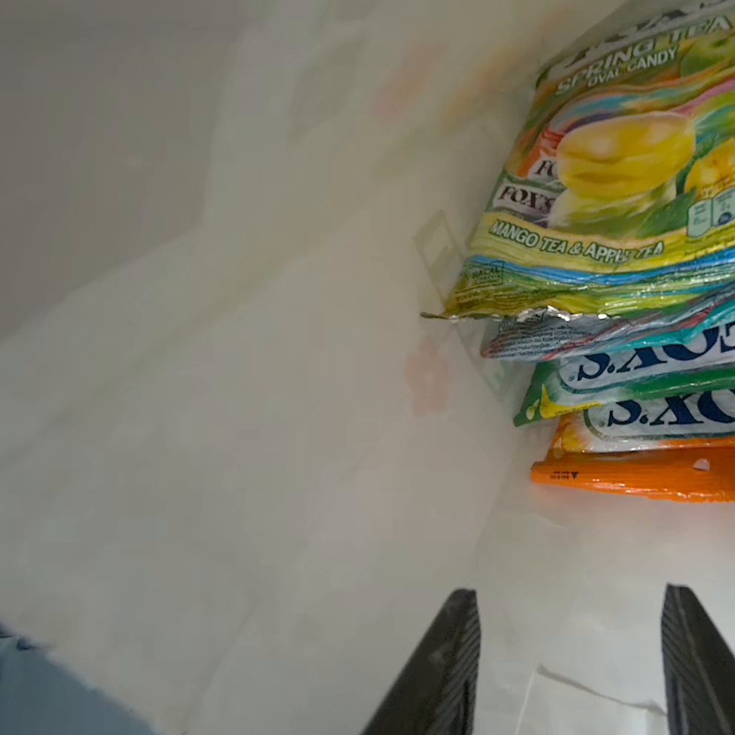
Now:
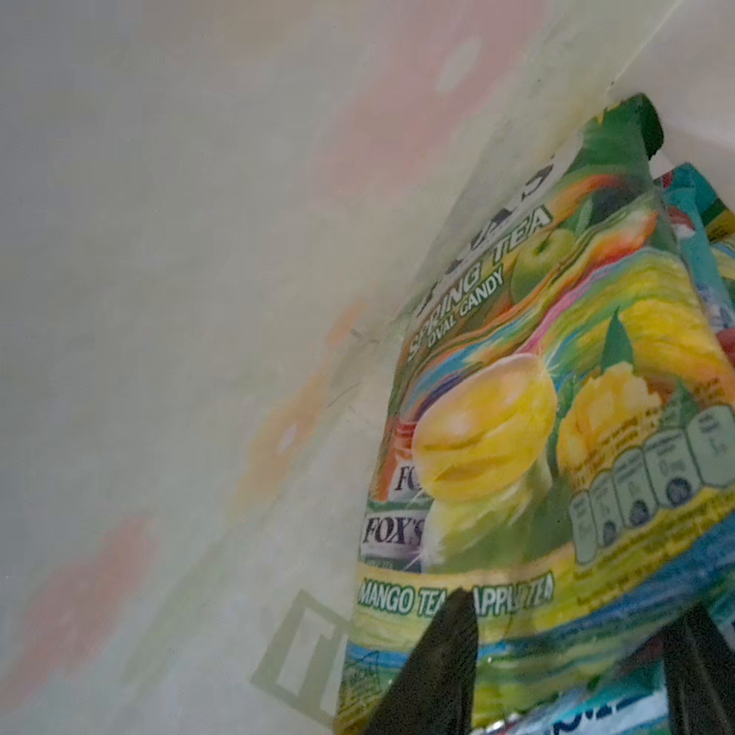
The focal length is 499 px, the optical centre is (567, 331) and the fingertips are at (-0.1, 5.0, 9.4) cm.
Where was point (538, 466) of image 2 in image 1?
[665, 186]
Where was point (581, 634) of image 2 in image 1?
[676, 275]
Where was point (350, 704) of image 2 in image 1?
[469, 289]
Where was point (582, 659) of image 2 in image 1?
[666, 293]
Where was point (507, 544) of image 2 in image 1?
[623, 226]
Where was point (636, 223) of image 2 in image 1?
out of view
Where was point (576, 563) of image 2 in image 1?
[687, 236]
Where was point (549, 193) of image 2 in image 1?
[732, 8]
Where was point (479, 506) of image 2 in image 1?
[604, 202]
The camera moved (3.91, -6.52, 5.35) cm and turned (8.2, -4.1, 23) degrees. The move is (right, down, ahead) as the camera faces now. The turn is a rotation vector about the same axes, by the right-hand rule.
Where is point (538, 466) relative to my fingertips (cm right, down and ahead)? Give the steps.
In image 1: (665, 186)
Lens distortion: small, but non-square pixels can throw off triangulation
Depth ≈ 11.8 cm
Right of the camera ≈ -0.7 cm
Down from the camera ≈ 3.0 cm
From the fingertips = (right, down, depth) − fingertips = (-0.7, 3.0, 11.8) − (-0.1, 5.0, 9.4) = (-0.6, -2.0, 2.4) cm
Would the fingertips close on that exact spot? no
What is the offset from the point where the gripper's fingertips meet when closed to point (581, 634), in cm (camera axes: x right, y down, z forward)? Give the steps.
In image 1: (676, 275)
Lens distortion: small
Corrected for the turn = (676, 275) rotated by (-8.2, 4.1, -23) degrees = (695, 299)
Shift in y = 299 − 634 = -335 px
Pixels from centre = 299 − 331 = -32 px
Depth = (focal length × move down − pixels from centre × move ahead) / shift = (499 × (-6.52) − (-32) × 5.35) / (-335) = (-3253.48 − (-171.2)) / (-335) = -3082.28 / (-335) = 9.2 cm
Right of the camera ≈ 0.3 cm
Down from the camera ≈ 5.2 cm
From the fingertips = (right, down, depth) − fingertips = (0.3, 5.2, 9.2) − (-0.1, 5.0, 9.4) = (0.4, 0.2, -0.2) cm
Would the fingertips close on that exact spot? yes
